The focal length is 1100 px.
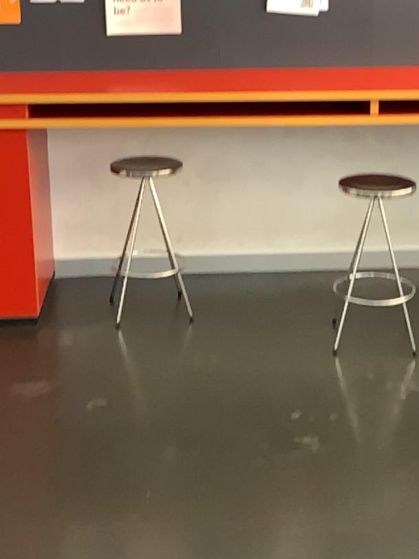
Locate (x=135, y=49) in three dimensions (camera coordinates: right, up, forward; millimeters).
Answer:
(-295, 910, 4313)

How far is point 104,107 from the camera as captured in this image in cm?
400

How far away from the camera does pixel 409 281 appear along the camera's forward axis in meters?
4.61

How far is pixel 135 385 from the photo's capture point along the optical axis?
3.74 meters

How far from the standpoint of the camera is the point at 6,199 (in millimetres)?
4035

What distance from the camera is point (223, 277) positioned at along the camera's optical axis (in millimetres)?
4716

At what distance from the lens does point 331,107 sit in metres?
4.13

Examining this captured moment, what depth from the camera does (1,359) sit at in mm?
3937

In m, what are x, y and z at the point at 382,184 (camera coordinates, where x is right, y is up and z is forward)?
(0.71, 0.39, 4.42)

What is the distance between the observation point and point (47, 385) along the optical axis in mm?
3728

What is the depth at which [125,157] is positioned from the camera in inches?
178
